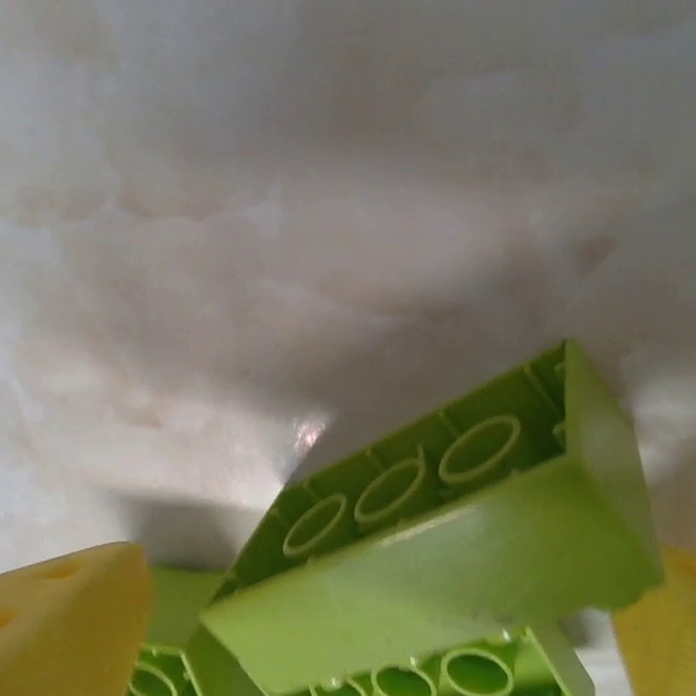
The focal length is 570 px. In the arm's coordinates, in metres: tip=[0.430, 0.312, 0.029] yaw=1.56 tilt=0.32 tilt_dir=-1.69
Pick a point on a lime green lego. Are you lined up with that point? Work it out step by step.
Lime green lego: at (493, 518)
Spot straight below the gripper: (379, 569)
Error right in the image ≈ 0.019 m
Error up in the image ≈ 0.027 m
Image right, in the arm's axes = (cos(yaw), sin(yaw)) = (cos(1.56), sin(1.56)) = (0.011, 1.000)
Image up, in the arm's axes = (-sin(yaw), cos(yaw)) = (-1.000, 0.011)
Move = error right * image right + error up * image up = 0.019 * (0.011, 1.000) + 0.027 * (-1.000, 0.011) = (-0.027, 0.019) m
Goal = tip + move = (0.430, 0.312) + (-0.027, 0.019) = (0.403, 0.331) m
Length of the move = sqrt((-0.027)^2 + 0.019^2) = 0.033 m
Lined up (within 0.02 m)? 0.033 >= 0.02, so no
